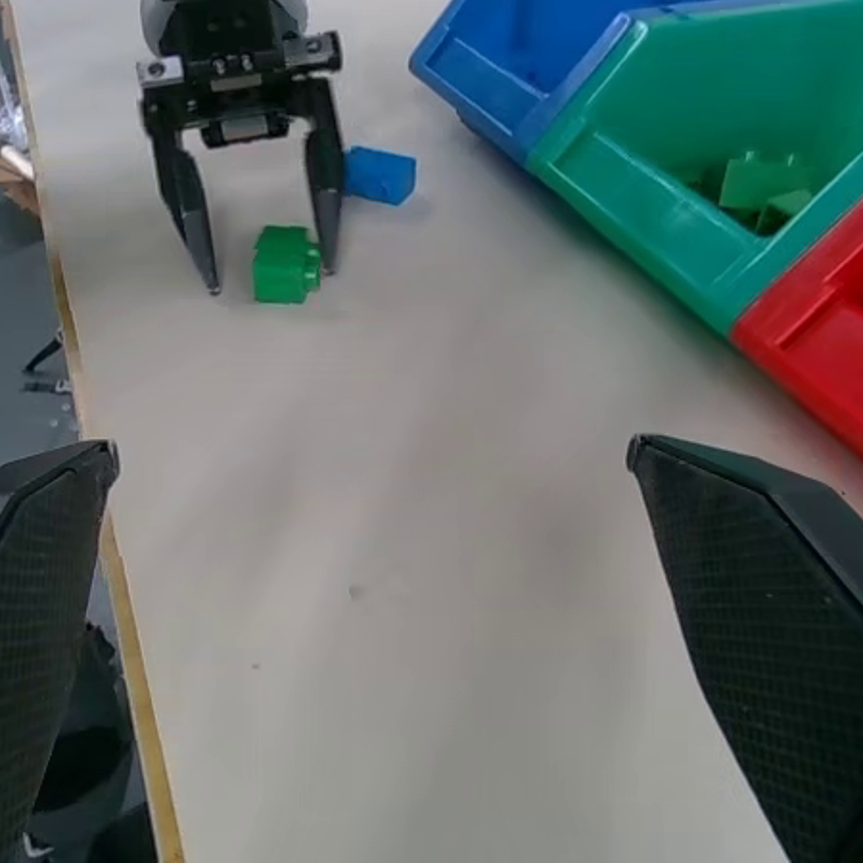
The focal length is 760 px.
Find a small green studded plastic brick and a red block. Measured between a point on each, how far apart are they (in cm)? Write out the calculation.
Small green studded plastic brick: pixel (288, 259), depth ≈ 28.1 cm
Red block: pixel (856, 330), depth ≈ 20.7 cm
Gap across the image ≈ 16.5 cm
Depth gap = 28.1 − 20.7 = 7.4 cm
Distance = √(gap across the image² + depth gap²) = √(16.5² + 7.4²) = 18.1 cm
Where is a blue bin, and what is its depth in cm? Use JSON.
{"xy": [536, 18], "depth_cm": 38.6}
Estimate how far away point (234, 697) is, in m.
0.175
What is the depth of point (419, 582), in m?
0.198
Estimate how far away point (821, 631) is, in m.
0.066
